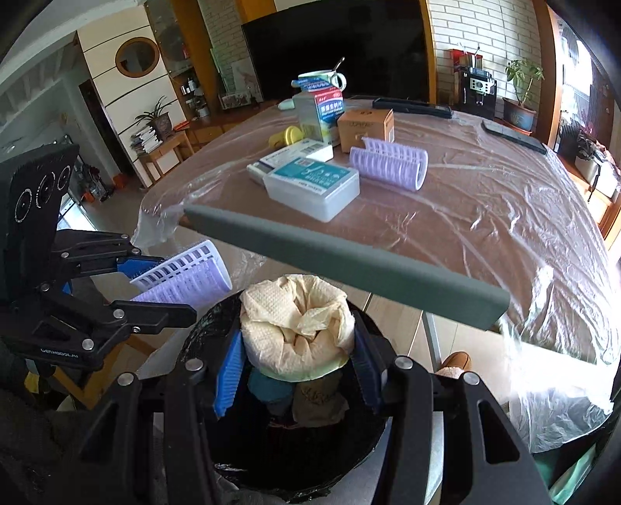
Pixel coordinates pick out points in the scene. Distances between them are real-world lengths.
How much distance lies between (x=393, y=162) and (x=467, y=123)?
30.2 centimetres

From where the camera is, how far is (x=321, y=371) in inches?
3.91

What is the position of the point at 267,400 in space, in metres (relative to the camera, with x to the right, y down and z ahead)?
(-0.051, 0.221, 0.337)

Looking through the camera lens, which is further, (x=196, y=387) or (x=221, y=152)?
(x=221, y=152)

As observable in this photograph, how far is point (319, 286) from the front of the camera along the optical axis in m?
0.118

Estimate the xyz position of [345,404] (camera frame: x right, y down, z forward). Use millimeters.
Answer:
(75, 231, 335)

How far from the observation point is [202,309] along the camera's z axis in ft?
0.515

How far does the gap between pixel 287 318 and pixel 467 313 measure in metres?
0.117

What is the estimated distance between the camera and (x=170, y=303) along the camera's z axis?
0.408ft

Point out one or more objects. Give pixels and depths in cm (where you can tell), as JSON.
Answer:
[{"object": "flat white carton", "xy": [291, 155]}, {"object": "potted plant", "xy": [522, 93]}, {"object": "tall opened carton", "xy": [320, 112], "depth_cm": 25.0}, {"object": "coffee machine", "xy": [478, 91]}, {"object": "bin", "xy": [217, 326]}, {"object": "grey padded bar", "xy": [342, 256], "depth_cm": 15.8}]

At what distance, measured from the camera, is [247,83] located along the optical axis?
1837 mm

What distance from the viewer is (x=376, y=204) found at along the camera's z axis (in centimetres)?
20.5

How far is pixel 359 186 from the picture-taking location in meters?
0.226

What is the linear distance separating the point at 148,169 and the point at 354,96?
2246 millimetres

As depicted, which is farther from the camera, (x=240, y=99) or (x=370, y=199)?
(x=240, y=99)

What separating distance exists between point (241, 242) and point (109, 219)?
3267 millimetres

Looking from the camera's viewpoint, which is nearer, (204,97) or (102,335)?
(102,335)

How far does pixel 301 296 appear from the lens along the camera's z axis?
0.117 m
